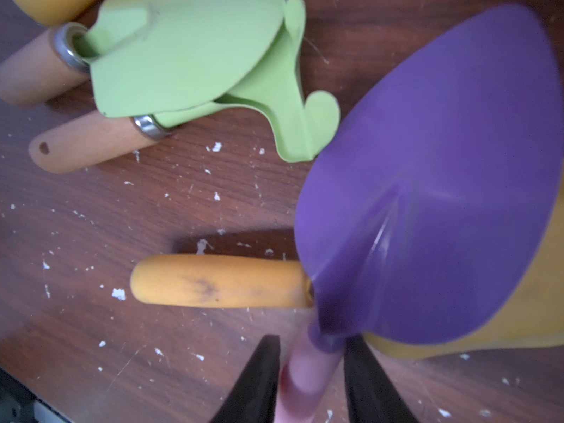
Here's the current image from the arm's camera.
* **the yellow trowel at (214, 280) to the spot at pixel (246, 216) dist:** 39 millimeters
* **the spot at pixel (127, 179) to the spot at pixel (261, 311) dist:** 121 millimeters
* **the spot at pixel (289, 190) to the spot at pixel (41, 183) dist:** 211 millimeters
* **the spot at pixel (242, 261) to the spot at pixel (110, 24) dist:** 131 millimeters
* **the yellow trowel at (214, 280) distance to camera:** 107 millimeters
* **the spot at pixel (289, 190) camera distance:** 122 millimeters
